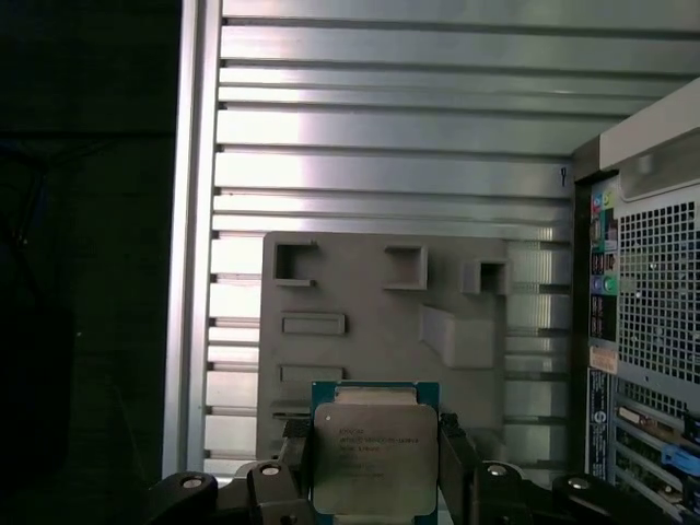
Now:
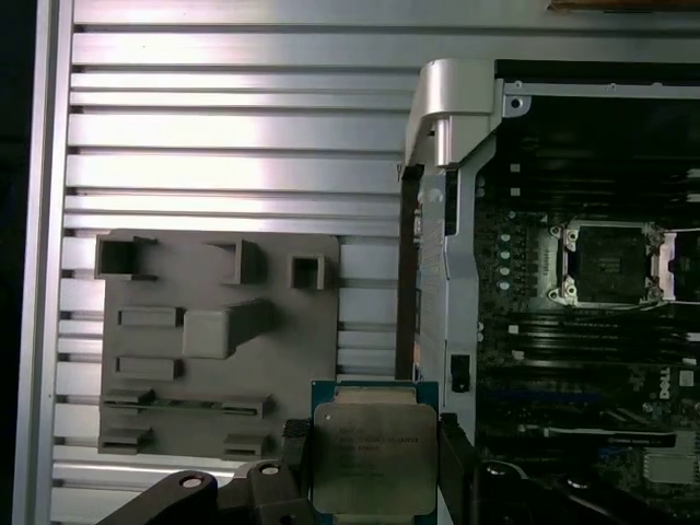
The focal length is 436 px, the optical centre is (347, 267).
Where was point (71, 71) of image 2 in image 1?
[219, 66]
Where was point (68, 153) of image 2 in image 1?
[216, 151]
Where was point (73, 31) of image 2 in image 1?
[222, 23]
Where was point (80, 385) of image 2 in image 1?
[233, 396]
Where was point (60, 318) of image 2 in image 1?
[209, 325]
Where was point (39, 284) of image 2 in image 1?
[187, 289]
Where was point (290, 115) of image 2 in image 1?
[452, 116]
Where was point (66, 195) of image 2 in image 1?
[214, 195]
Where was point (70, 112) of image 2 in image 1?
[219, 108]
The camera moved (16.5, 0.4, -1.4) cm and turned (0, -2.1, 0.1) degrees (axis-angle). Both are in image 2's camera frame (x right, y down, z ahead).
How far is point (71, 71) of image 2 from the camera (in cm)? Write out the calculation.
In image 1: (219, 66)
Lens distortion: small
With the camera's turn undone = (219, 66) rotated by (0, 2.1, -0.1) degrees = (236, 68)
Disparity in x = 236 - 71 = 165 px
Pixels from centre = 236 - 347 = -111 px
Depth = (focal length * move right - pixels from centre * move ahead) / disparity = (436 * 16.5 - (-111) * (-1.4)) / 165 = (7194 - 155.4) / 165 = 7038.6 / 165 = 42.7 cm
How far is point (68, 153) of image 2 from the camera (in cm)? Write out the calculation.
In image 1: (216, 151)
Lens distortion: small
With the camera's turn undone = (216, 151) rotated by (0, 2.1, -0.1) degrees = (233, 152)
Disparity in x = 233 - 68 = 165 px
Pixels from centre = 233 - 347 = -114 px
Depth = (focal length * move right - pixels from centre * move ahead) / disparity = (436 * 16.5 - (-114) * (-1.4)) / 165 = (7194 - 159.6) / 165 = 7034.4 / 165 = 42.6 cm
